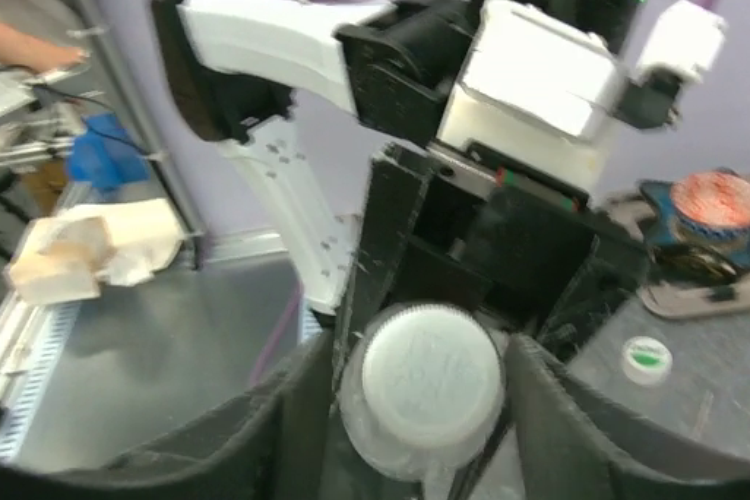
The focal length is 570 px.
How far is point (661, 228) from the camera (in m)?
0.80
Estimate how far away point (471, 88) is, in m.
0.16
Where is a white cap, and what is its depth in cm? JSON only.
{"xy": [646, 357], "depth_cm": 40.9}
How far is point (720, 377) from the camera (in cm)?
64.9
